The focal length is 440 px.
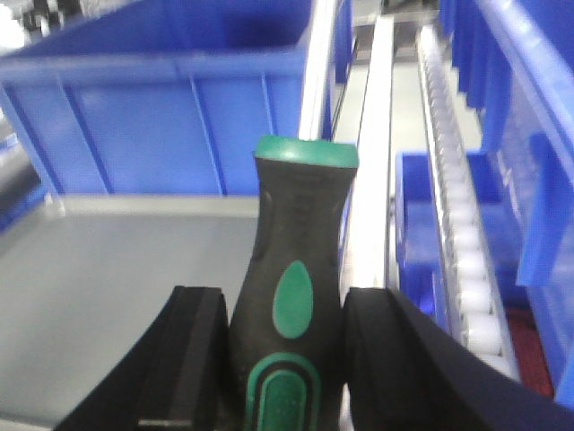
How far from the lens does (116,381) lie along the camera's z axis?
0.255ft

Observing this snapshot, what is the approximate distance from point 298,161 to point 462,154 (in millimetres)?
497

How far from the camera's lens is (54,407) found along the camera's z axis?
0.311m

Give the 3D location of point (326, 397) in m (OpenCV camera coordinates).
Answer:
(0.009, 0.043, 0.099)

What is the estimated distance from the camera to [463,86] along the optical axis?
2.055 feet

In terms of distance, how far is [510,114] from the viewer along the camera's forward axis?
0.416m

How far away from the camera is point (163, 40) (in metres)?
0.797

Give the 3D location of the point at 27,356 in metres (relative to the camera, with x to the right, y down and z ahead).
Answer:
(-0.204, 0.121, 0.352)

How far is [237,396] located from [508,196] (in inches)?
15.15

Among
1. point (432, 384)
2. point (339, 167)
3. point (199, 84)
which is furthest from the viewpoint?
point (199, 84)

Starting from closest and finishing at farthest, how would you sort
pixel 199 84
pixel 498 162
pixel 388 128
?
pixel 199 84, pixel 498 162, pixel 388 128

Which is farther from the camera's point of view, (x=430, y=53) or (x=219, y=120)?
(x=430, y=53)

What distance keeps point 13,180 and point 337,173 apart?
60.5 centimetres

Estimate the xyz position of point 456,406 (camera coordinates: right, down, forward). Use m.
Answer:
(0.025, 0.031, 0.067)

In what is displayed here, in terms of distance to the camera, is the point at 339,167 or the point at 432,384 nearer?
the point at 432,384

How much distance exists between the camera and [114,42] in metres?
0.662

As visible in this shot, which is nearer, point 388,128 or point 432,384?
point 432,384

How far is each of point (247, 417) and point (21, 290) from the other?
39.8 cm

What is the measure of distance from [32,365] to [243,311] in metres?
0.320

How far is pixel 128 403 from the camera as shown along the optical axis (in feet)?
0.240

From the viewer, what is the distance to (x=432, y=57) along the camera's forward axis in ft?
2.764

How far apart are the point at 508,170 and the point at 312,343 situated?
15.03 inches

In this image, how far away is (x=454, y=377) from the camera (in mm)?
73
